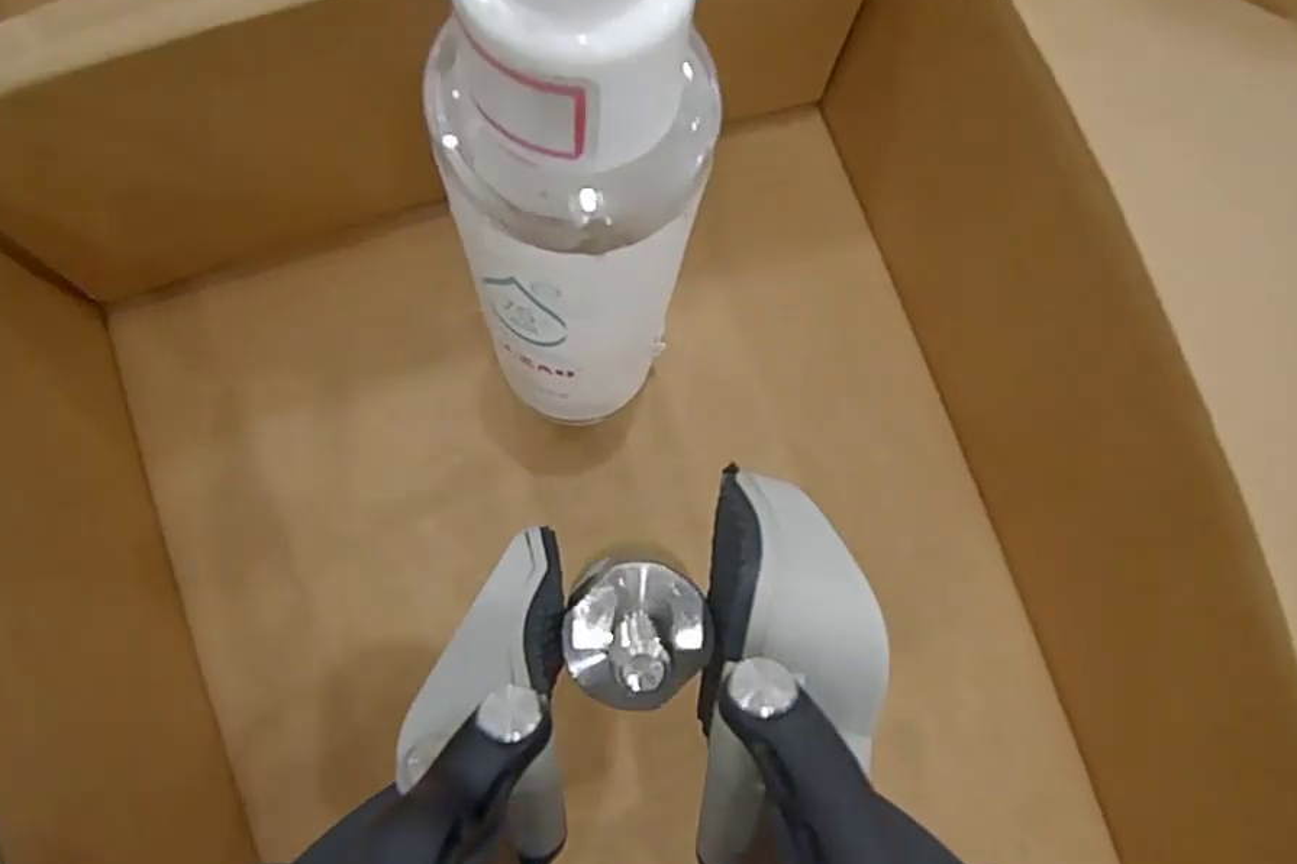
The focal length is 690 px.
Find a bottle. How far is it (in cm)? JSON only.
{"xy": [568, 142], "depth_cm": 7.9}
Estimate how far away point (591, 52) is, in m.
0.069
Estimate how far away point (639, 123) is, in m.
0.080
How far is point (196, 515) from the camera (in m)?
0.169
